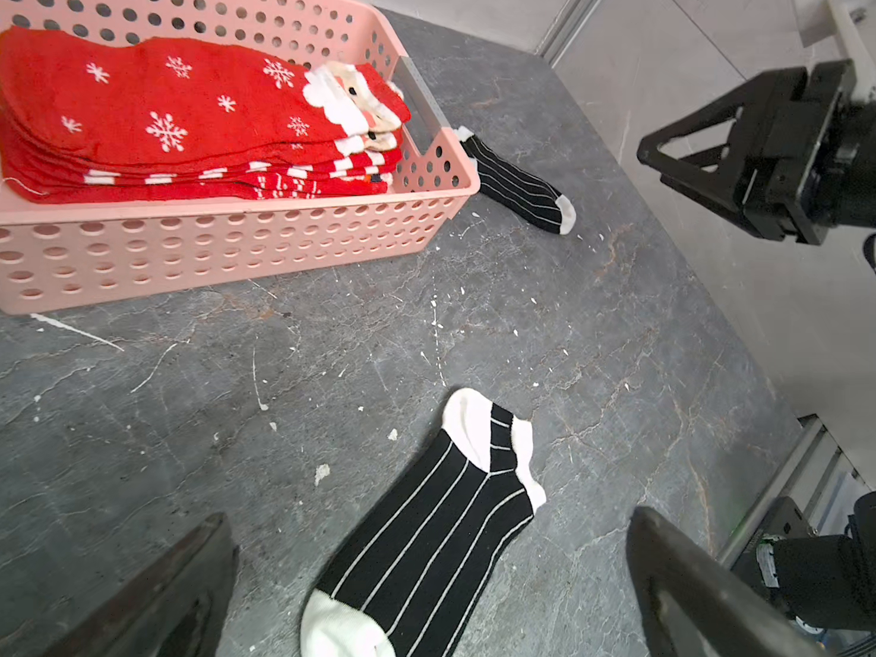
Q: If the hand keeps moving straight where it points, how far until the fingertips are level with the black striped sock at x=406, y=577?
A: 7.6 centimeters
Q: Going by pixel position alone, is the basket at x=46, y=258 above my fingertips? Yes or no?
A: yes
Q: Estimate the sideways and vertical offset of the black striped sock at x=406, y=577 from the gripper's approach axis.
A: left by 1.4 centimeters, down by 13.8 centimeters
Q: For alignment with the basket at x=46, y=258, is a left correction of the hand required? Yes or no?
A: yes
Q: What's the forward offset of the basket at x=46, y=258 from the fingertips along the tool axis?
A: 10.8 centimeters
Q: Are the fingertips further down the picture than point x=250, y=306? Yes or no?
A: yes
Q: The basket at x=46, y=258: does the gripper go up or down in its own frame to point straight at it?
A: up
